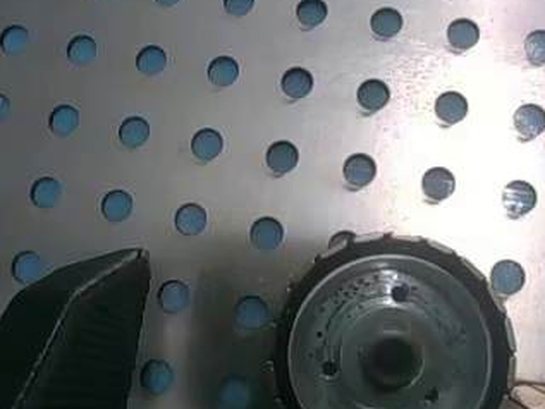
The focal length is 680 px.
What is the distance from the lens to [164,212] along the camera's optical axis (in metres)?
0.129

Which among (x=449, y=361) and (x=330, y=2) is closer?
(x=449, y=361)

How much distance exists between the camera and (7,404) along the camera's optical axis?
0.205 ft

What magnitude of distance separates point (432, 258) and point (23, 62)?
9.4cm

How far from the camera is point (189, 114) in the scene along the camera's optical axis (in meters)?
0.133

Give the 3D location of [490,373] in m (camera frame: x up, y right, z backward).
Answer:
(-0.025, 0.032, -0.095)

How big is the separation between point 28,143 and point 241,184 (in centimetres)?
4.5

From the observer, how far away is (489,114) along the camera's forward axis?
12.5 centimetres

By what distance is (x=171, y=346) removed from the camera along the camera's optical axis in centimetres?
12.5

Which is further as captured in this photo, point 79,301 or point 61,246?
point 61,246

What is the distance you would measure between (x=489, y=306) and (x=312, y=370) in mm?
28

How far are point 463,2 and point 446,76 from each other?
0.016 m

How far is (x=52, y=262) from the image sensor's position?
0.430 feet

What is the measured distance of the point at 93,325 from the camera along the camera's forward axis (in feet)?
0.265

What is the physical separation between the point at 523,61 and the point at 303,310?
6.7 centimetres

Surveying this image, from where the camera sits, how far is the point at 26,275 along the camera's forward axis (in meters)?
0.132

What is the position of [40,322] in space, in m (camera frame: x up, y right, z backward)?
(-0.013, -0.025, -0.074)

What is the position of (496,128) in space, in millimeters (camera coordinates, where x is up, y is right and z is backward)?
(14, 42, -124)

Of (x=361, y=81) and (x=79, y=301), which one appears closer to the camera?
(x=79, y=301)

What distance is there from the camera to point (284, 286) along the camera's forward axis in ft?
0.408
